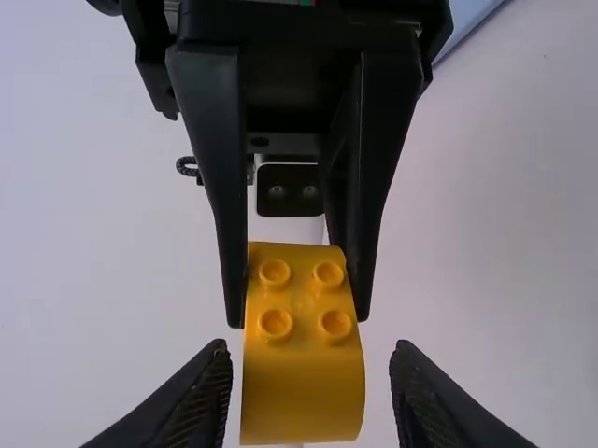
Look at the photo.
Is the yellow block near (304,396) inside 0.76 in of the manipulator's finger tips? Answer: Yep.
